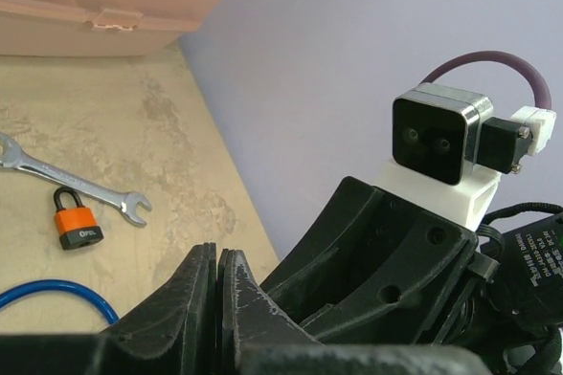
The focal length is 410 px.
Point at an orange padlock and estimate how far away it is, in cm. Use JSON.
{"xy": [78, 229], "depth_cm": 45.2}
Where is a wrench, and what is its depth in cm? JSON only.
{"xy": [13, 159], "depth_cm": 44.1}
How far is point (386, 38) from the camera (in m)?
0.69
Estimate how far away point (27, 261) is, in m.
0.41
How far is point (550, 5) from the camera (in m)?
0.58
